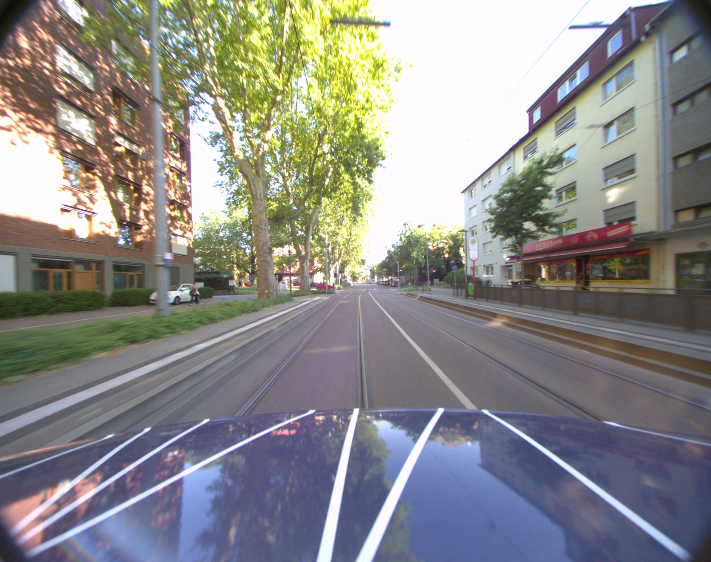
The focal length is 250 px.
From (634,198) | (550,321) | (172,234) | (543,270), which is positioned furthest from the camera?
(543,270)

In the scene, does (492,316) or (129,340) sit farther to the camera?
(492,316)

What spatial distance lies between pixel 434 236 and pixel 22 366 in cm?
5960

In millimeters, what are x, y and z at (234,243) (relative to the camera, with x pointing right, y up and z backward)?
(-31634, 10455, -64324)

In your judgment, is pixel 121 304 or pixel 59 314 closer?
pixel 59 314

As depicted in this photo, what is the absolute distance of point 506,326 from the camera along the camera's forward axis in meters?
7.97

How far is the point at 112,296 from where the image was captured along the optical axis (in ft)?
52.4

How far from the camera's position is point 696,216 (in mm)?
13059

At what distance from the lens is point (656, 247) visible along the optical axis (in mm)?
13688

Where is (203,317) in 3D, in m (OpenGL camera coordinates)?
(-4.66, -1.01, -7.58)

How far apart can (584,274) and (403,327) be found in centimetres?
1842

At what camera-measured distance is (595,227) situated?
17249 mm

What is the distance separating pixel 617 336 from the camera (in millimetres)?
5755

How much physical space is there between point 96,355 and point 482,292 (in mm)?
15736

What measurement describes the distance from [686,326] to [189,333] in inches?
466

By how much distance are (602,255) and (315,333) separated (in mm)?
20195

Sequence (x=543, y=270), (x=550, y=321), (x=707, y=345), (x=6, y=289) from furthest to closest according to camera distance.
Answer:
(x=543, y=270) → (x=6, y=289) → (x=550, y=321) → (x=707, y=345)

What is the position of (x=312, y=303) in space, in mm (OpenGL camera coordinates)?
(-2735, -1200, -15322)

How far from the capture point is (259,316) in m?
10.2

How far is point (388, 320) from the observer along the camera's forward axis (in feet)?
34.0

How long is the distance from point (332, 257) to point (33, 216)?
3877cm

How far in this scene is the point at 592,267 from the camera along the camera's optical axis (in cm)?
1823

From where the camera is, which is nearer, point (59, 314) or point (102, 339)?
point (102, 339)
